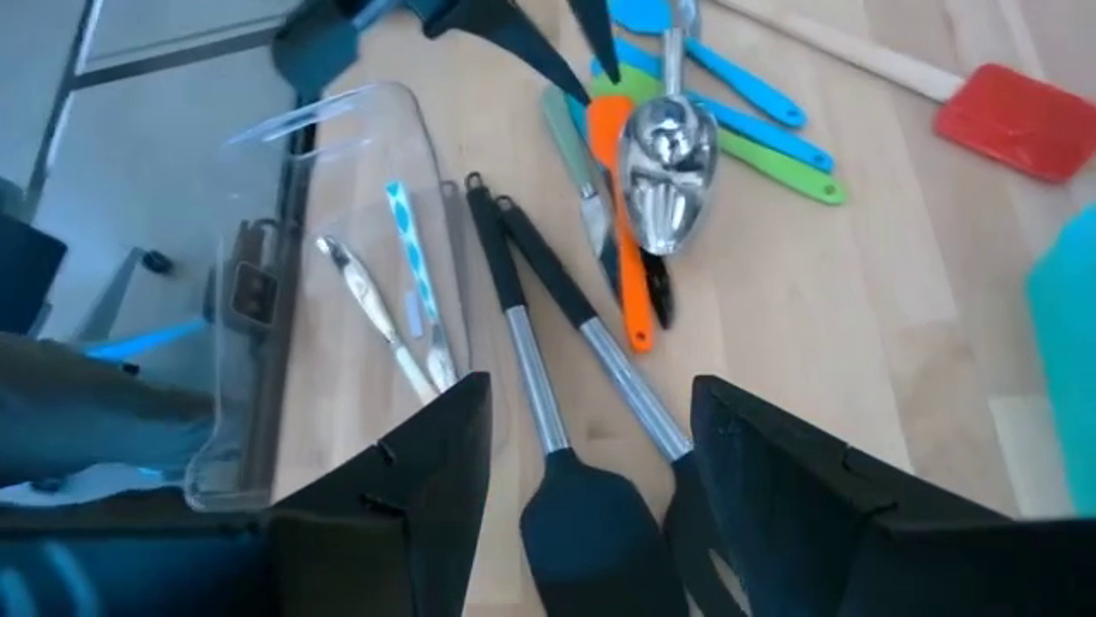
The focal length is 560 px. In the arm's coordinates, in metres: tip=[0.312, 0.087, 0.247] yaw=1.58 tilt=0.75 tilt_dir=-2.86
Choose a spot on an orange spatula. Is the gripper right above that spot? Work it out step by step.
Orange spatula: at (610, 108)
Spot straight below the gripper: (666, 478)
Gap right in the picture: about -0.021 m
Gap up in the picture: about 0.273 m
Picture right, in the arm's axes = (cos(yaw), sin(yaw)) = (cos(1.58), sin(1.58)) = (-0.009, 1.000)
Picture up, in the arm's axes = (-sin(yaw), cos(yaw)) = (-1.000, -0.009)
Move = gap right * picture right + gap up * picture up = -0.021 * (-0.009, 1.000) + 0.273 * (-1.000, -0.009) = (-0.273, -0.023) m
Goal = tip + move = (0.312, 0.087) + (-0.273, -0.023) = (0.039, 0.064) m
Length of the move = sqrt((-0.273)^2 + (-0.023)^2) = 0.274 m
Lined up (within 0.02 m)? 0.274 >= 0.02, so no
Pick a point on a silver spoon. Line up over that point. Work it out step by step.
Silver spoon: at (668, 139)
Spot straight below the gripper: (666, 478)
Gap right in the picture: about 0.020 m
Gap up in the picture: about 0.220 m
Picture right, in the arm's axes = (cos(yaw), sin(yaw)) = (cos(1.58), sin(1.58)) = (-0.009, 1.000)
Picture up, in the arm's axes = (-sin(yaw), cos(yaw)) = (-1.000, -0.009)
Move = gap right * picture right + gap up * picture up = 0.020 * (-0.009, 1.000) + 0.220 * (-1.000, -0.009) = (-0.220, 0.018) m
Goal = tip + move = (0.312, 0.087) + (-0.220, 0.018) = (0.092, 0.105) m
Length of the move = sqrt((-0.220)^2 + 0.018^2) = 0.221 m
Lined up before the move (within 0.02 m)? 0.221 >= 0.02, so no
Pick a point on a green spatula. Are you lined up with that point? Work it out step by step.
Green spatula: at (812, 182)
Spot straight below the gripper: (666, 478)
Gap right in the picture: about 0.114 m
Gap up in the picture: about 0.192 m
Picture right, in the arm's axes = (cos(yaw), sin(yaw)) = (cos(1.58), sin(1.58)) = (-0.009, 1.000)
Picture up, in the arm's axes = (-sin(yaw), cos(yaw)) = (-1.000, -0.009)
Move = gap right * picture right + gap up * picture up = 0.114 * (-0.009, 1.000) + 0.192 * (-1.000, -0.009) = (-0.193, 0.112) m
Goal = tip + move = (0.312, 0.087) + (-0.193, 0.112) = (0.119, 0.199) m
Length of the move = sqrt((-0.193)^2 + 0.112^2) = 0.223 m
Lined up (within 0.02 m)? 0.223 >= 0.02, so no
